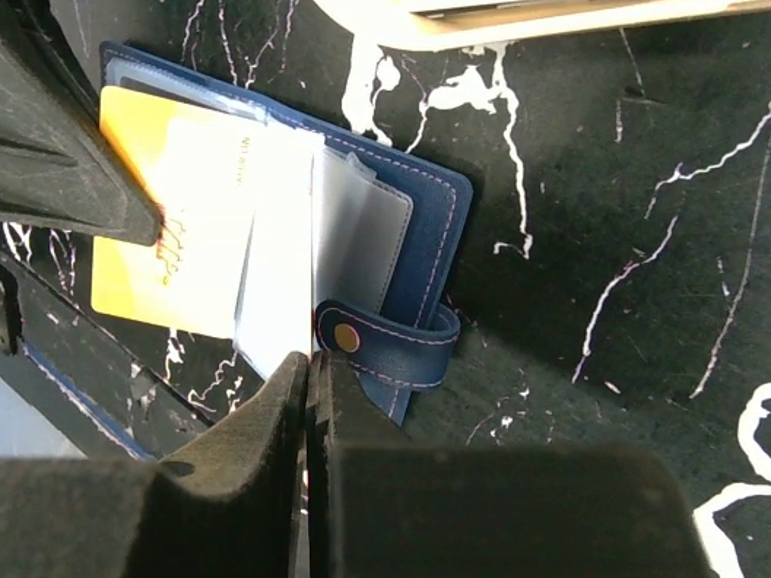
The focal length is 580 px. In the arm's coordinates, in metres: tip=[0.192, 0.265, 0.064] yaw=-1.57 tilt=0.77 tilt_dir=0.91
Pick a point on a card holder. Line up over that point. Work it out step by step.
Card holder: at (397, 348)
Where the gripper would land: (372, 320)
Error right in the picture ~ 0.008 m
Error up in the picture ~ -0.007 m
Picture right, in the arm's axes = (cos(yaw), sin(yaw)) = (cos(-1.57), sin(-1.57)) = (0.001, -1.000)
Picture up, in the arm's axes = (-sin(yaw), cos(yaw)) = (1.000, 0.001)
Move = error right * picture right + error up * picture up = 0.008 * (0.001, -1.000) + (-0.007) * (1.000, 0.001) = (-0.007, -0.008) m
New position = tip + move = (0.192, 0.265) + (-0.007, -0.008) = (0.185, 0.257) m
Length of the move = sqrt((-0.007)**2 + (-0.008)**2) = 0.011 m
Lined up before moving (within 0.02 m)? 0.011 < 0.02, so yes
